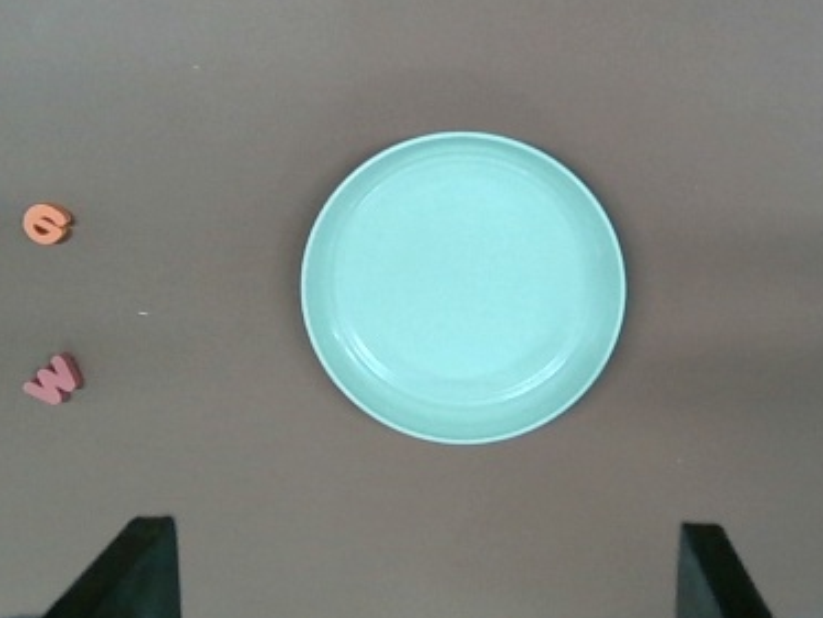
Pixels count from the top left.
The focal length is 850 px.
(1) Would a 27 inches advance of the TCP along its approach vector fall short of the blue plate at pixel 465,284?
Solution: no
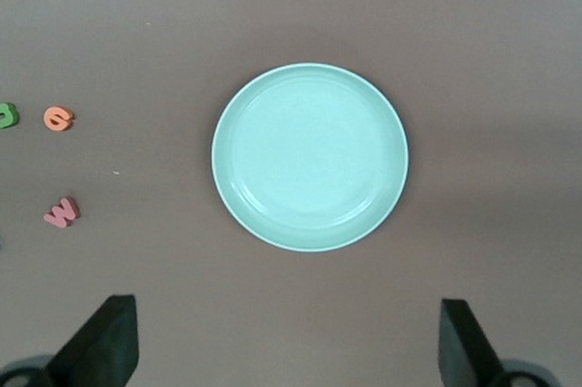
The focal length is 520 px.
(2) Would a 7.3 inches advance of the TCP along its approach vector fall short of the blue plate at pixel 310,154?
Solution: yes
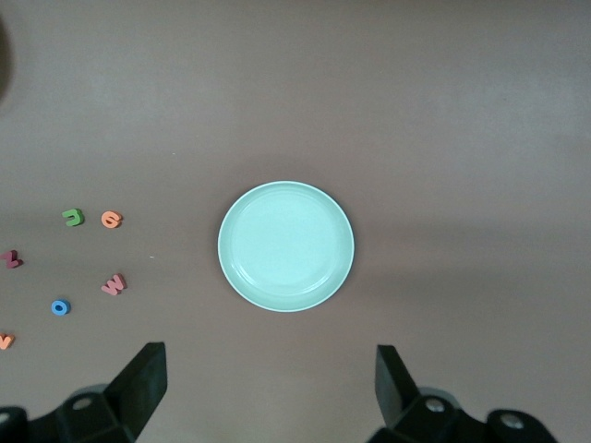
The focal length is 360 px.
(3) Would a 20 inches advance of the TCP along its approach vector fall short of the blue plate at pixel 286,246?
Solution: no
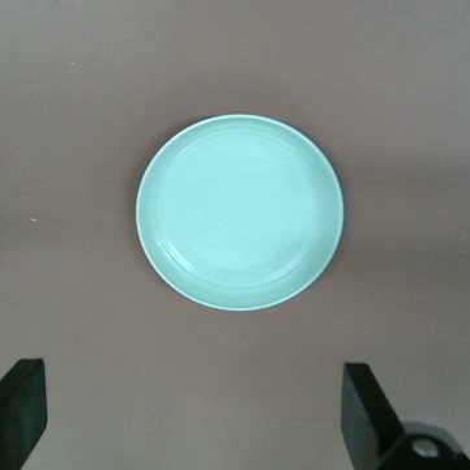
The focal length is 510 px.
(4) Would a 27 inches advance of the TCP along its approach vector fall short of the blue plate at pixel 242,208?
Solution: no
